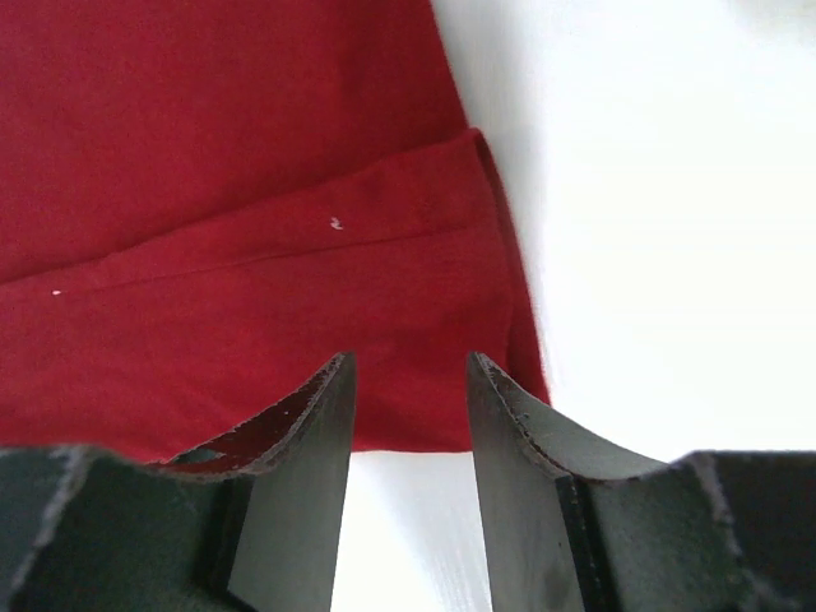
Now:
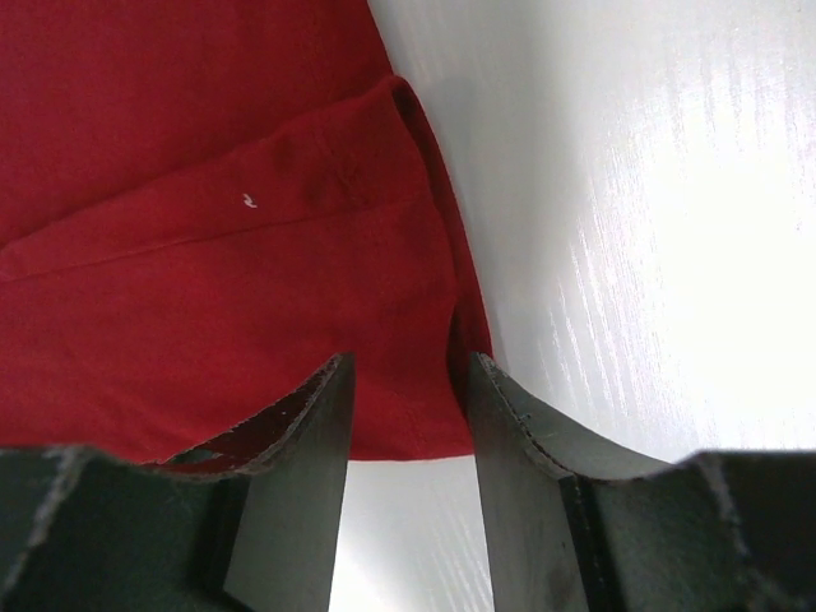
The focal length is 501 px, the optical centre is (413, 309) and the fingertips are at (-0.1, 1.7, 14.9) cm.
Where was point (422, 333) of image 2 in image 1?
[481, 340]
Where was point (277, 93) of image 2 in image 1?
[369, 137]
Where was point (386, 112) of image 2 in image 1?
[469, 155]
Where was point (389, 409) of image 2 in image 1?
[446, 404]
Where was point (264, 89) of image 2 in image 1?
[359, 133]
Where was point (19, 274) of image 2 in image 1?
[112, 282]
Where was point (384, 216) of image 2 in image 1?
[455, 239]
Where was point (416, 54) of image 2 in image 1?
[488, 110]
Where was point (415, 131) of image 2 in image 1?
[488, 171]
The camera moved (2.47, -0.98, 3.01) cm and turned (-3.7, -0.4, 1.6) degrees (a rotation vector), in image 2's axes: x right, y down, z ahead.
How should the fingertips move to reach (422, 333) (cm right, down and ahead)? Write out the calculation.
In image 1: (481, 340)
Lens distortion: small
Without the rotation = (481, 340) rotated by (3.7, 0.4, -1.6) degrees = (485, 306)
Disparity in x = 485 - 422 = 63 px
Pixels from centre = 485 - 413 = 72 px
Depth = (focal length × move right - pixels from centre × move ahead) / disparity = (501 × 2.47 - 72 × 3.01) / 63 = (1237.47 - 216.72) / 63 = 1020.75 / 63 = 16.2 cm
Right of the camera = (x - centre x) × depth / focal length = (422 - 413) × 16.2 / 501 = 0.3 cm
Down from the camera = (y - centre y) × depth / focal length = (333 - 309) × 16.2 / 501 = 0.8 cm
From the fingertips = (right, down, depth) - fingertips = (0.3, 0.8, 16.2) - (-0.1, 1.7, 14.9) = (0.4, -0.9, 1.3) cm
Between the fingers? maybe
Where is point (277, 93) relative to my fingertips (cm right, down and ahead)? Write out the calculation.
In image 1: (369, 137)
Lens distortion: small
Without the rotation = (369, 137) rotated by (3.7, 0.4, -1.6) degrees = (366, 101)
Disparity in x = 366 - 277 = 89 px
Pixels from centre = 366 - 413 = -47 px
Depth = (focal length × move right - pixels from centre × move ahead) / disparity = (501 × 2.47 - (-47) × 3.01) / 89 = (1237.47 - (-141.47)) / 89 = 1378.94 / 89 = 15.5 cm
Right of the camera = (x - centre x) × depth / focal length = (277 - 413) × 15.5 / 501 = -4.2 cm
Down from the camera = (y - centre y) × depth / focal length = (93 - 309) × 15.5 / 501 = -6.7 cm
From the fingertips = (right, down, depth) - fingertips = (-4.2, -6.7, 15.5) - (-0.1, 1.7, 14.9) = (-4.1, -8.4, 0.6) cm
Between the fingers? no
